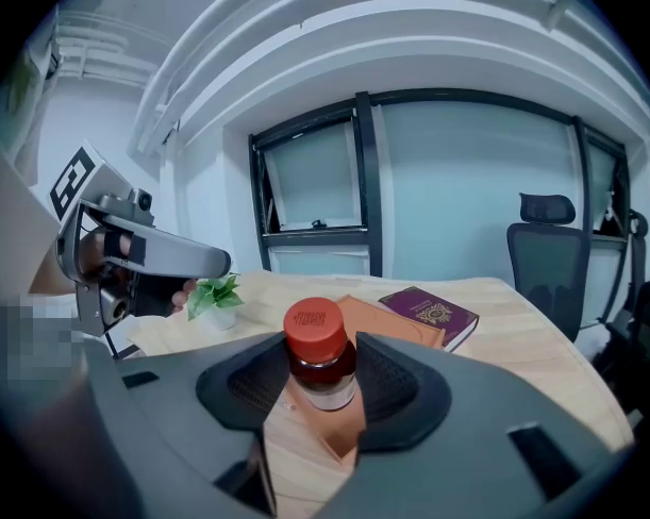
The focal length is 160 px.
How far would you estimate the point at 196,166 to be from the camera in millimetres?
1054

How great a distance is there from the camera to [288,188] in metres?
1.263

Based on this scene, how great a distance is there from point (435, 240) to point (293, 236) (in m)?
0.979

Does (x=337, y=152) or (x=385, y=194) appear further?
(x=337, y=152)

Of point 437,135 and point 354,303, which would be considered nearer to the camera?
point 354,303

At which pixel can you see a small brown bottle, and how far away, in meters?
(319, 355), 0.089 meters

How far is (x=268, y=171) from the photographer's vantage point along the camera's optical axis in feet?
3.980

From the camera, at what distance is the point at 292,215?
1351 mm

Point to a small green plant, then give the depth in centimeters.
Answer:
(215, 295), 37.7 centimeters

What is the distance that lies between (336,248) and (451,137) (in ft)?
3.425

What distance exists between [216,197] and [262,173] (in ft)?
1.349

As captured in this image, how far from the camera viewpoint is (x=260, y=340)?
3.48 inches

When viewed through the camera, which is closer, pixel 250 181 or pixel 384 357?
pixel 384 357

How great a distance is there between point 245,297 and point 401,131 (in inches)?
49.36

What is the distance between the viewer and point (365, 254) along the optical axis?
1057 millimetres

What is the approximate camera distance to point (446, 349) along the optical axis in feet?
0.824

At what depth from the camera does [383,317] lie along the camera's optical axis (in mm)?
326

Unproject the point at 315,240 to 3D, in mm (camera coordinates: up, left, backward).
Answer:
(132, 68, -1133)

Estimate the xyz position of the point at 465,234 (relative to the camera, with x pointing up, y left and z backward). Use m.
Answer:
(0.146, -0.862, -0.801)

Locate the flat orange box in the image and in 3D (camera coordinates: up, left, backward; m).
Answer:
(381, 315), at (-0.123, -0.123, -0.334)

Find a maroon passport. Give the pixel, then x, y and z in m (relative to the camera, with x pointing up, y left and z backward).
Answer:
(431, 311), at (-0.131, -0.266, -0.354)
